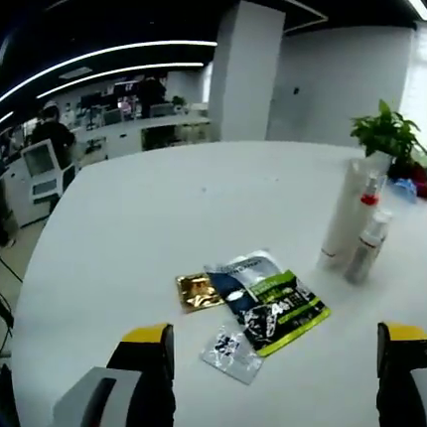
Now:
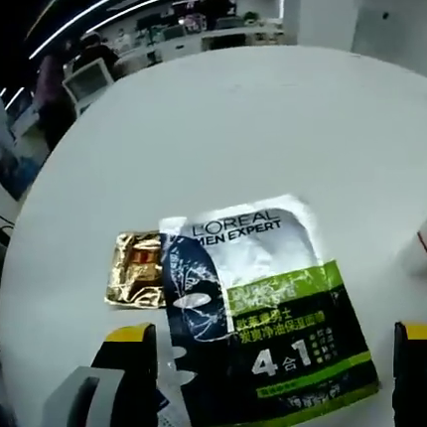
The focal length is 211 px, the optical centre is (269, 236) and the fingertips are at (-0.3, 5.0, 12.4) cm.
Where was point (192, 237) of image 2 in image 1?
[222, 272]
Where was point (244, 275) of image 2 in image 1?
[254, 282]
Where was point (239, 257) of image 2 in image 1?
[249, 276]
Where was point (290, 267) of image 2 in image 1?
[271, 275]
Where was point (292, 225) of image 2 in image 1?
[266, 261]
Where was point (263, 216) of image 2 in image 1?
[252, 260]
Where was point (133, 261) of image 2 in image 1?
[193, 288]
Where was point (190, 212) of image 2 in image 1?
[212, 262]
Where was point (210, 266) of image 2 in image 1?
[237, 282]
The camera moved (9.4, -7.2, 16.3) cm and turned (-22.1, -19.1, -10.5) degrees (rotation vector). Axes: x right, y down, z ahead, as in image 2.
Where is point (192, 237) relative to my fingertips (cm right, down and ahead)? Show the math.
In image 1: (222, 272)
Lens distortion: small
Corrected for the turn = (222, 272) rotated by (22.1, 19.1, 10.5) degrees = (295, 187)
Disparity in x = 295 - 192 = 103 px
Pixels from centre = 295 - 269 = 26 px
Depth = (focal length * move right - pixels from centre * move ahead) / disparity = (211 * 9.4 - 26 * 16.3) / 103 = (1983.4 - 423.8) / 103 = 1559.6 / 103 = 15.1 cm
Right of the camera: about -5.8 cm
Down from the camera: about 0.1 cm
From the fingertips = (right, down, depth) - fingertips = (-5.8, 0.1, 15.1) - (-0.3, 5.0, 12.4) = (-5.5, -4.9, 2.7) cm
If I closed now, would that point be between the fingertips? no
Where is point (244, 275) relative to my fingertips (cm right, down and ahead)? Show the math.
In image 1: (254, 282)
Lens distortion: small
Corrected for the turn = (254, 282) rotated by (22.1, 19.1, 10.5) degrees = (325, 202)
Disparity in x = 325 - 244 = 81 px
Pixels from centre = 325 - 269 = 56 px
Depth = (focal length * move right - pixels from centre * move ahead) / disparity = (211 * 9.4 - 56 * 16.3) / 81 = (1983.4 - 912.8) / 81 = 1070.6 / 81 = 13.2 cm
Right of the camera = (x - centre x) * depth / focal length = (244 - 269) * 13.2 / 211 = -1.6 cm
Down from the camera = (y - centre y) * depth / focal length = (275 - 236) * 13.2 / 211 = 2.4 cm
From the fingertips = (right, down, depth) - fingertips = (-1.6, 2.4, 13.2) - (-0.3, 5.0, 12.4) = (-1.3, -2.6, 0.8) cm
If I closed now, would that point be between the fingertips? no
